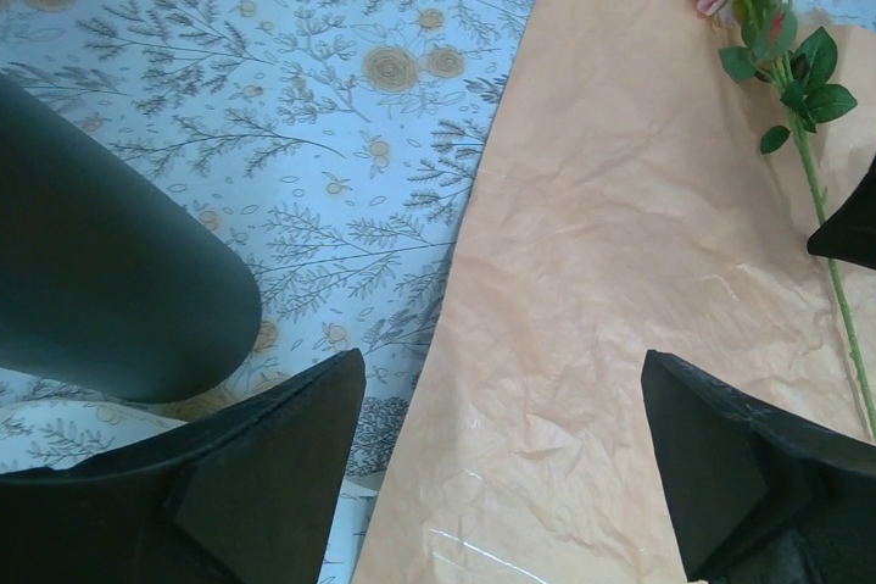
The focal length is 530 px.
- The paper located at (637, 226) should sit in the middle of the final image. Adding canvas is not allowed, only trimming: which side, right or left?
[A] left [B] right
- [A]
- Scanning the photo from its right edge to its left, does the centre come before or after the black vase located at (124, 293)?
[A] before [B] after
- [A]
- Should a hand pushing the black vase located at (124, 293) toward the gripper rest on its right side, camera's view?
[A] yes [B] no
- [B]
